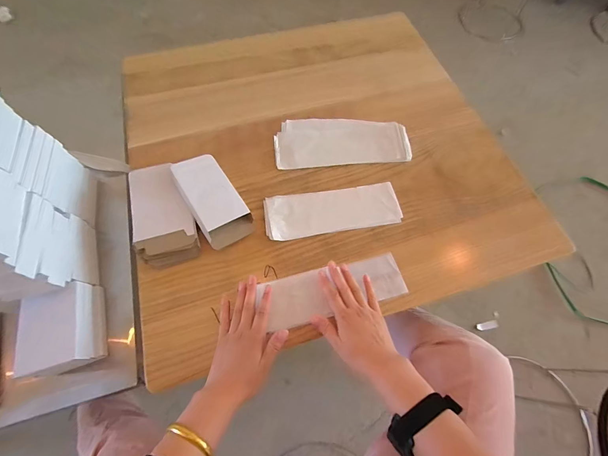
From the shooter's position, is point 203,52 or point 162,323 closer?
point 162,323

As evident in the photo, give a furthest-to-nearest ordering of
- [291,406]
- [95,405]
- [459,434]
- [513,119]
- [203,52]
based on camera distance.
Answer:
[513,119]
[291,406]
[203,52]
[95,405]
[459,434]

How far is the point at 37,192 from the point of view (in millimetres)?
492

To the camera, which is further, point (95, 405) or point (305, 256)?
point (95, 405)

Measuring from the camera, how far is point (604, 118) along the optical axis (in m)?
1.419

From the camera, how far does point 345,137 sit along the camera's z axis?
0.646m

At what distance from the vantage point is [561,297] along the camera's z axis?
0.986 metres

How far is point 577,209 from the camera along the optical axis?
112.0cm

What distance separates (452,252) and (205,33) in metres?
1.671

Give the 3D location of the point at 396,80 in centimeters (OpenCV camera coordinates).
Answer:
(22.0, -35.3, 71.7)

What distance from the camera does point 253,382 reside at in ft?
1.375

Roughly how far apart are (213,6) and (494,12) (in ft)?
5.138

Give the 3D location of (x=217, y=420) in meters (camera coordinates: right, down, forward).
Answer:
(-0.105, 0.235, 0.378)

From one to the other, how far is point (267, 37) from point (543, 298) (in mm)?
1187

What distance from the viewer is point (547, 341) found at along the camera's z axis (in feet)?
3.184

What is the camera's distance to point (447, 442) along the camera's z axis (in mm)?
332

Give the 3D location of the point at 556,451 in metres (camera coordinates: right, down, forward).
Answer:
(0.695, 0.615, 0.833)

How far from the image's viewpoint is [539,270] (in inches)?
39.83

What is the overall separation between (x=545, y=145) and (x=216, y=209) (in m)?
1.413

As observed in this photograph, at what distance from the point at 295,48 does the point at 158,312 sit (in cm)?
72.3

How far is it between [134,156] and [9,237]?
0.931 ft

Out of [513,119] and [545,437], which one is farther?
[513,119]

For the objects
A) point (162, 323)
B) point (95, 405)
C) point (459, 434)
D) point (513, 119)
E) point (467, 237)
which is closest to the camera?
point (459, 434)
